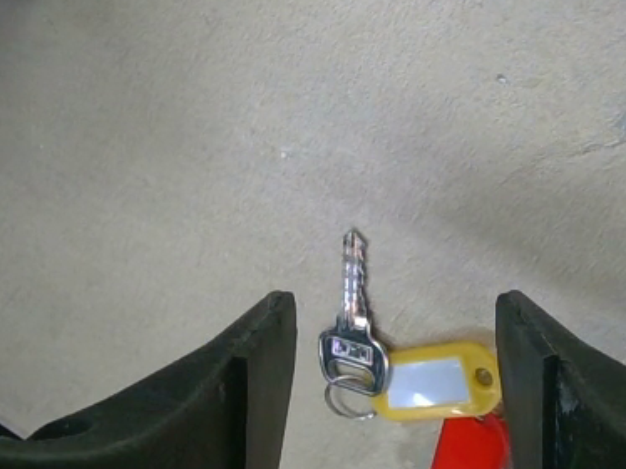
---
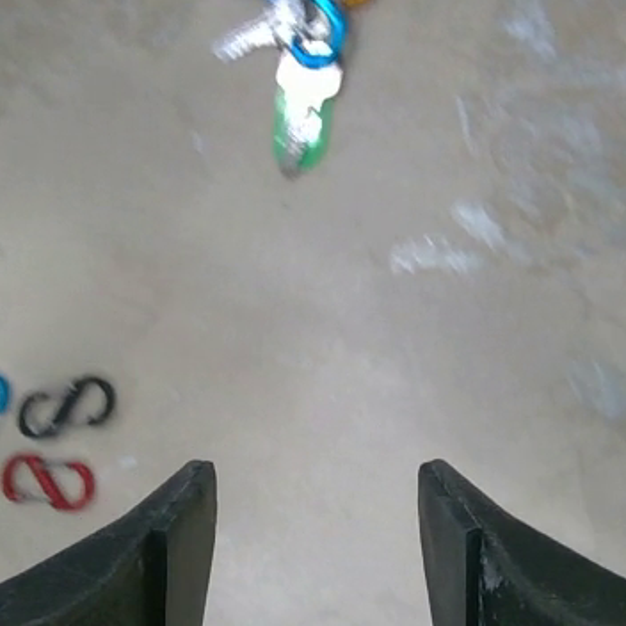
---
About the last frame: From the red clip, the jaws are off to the right as seen in the photo.
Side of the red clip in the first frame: right.
